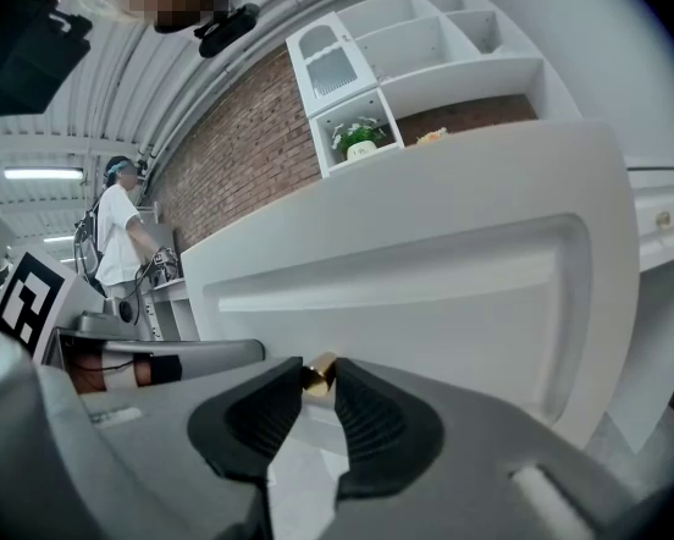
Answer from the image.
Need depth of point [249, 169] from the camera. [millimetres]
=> 1134 millimetres
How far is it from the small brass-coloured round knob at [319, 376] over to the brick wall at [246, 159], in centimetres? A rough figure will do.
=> 151 centimetres
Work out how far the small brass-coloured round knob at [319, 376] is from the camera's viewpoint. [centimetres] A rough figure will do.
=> 9 centimetres
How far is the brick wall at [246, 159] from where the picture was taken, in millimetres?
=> 1139 millimetres
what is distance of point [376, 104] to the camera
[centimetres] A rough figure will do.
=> 56 centimetres
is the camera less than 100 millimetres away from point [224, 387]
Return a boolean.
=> true
